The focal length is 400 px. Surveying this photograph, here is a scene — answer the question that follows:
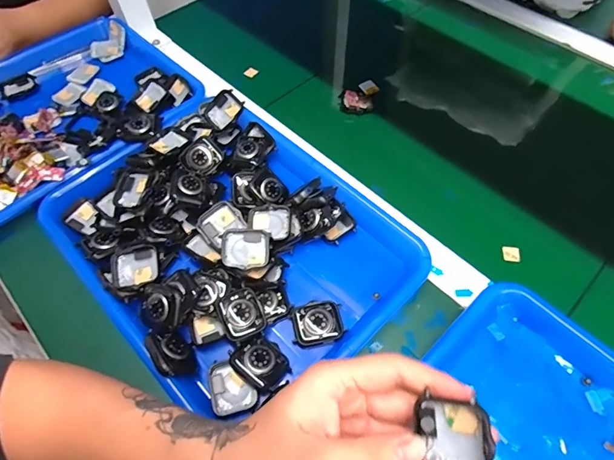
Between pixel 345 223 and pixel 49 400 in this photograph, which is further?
pixel 345 223

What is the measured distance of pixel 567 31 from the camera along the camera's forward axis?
569 mm

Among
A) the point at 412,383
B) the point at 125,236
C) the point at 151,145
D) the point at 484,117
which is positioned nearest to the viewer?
the point at 412,383

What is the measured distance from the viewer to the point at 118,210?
39.3cm

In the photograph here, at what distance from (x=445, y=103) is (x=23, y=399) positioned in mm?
775

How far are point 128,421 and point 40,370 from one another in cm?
9.0

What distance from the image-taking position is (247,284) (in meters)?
0.360

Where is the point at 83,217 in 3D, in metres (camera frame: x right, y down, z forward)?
(-0.235, -0.013, 0.416)

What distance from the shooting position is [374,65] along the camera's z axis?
966 millimetres

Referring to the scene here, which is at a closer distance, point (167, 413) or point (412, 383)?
point (412, 383)

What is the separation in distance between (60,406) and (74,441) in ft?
0.081

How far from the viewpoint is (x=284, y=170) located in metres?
0.442

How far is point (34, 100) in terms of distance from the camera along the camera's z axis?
519 millimetres

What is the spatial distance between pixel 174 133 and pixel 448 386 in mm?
370

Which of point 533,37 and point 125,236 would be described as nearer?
point 125,236

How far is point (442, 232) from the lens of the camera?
67.0cm

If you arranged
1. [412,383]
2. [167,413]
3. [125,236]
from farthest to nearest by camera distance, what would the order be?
[125,236] → [167,413] → [412,383]

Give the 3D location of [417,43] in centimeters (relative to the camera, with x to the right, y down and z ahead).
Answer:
(20.5, -34.6, 73.2)

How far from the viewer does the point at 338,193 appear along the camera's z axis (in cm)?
40.0

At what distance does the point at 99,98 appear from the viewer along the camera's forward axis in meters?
0.495

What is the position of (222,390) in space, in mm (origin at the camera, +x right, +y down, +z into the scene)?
(-70, 133, 328)

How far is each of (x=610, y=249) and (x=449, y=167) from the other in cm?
63.8

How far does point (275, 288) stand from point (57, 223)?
0.234m
